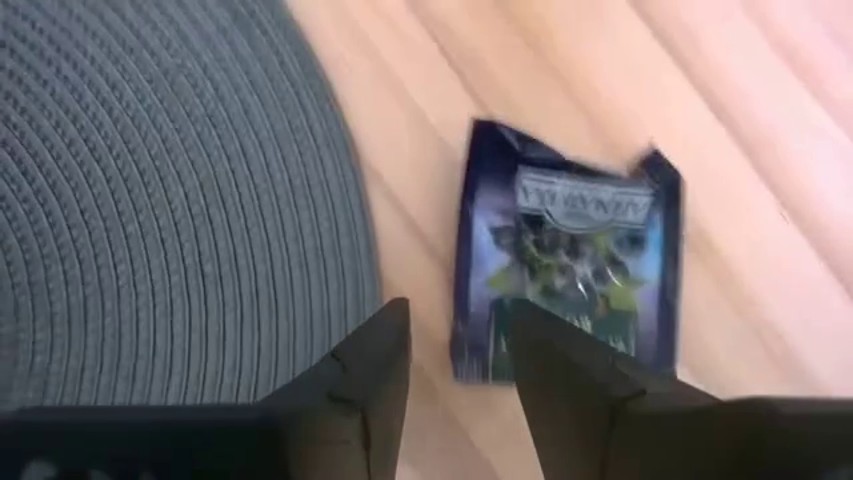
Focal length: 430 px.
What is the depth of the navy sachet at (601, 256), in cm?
12.1
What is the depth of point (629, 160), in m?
0.128
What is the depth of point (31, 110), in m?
0.132
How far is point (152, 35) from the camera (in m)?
0.132
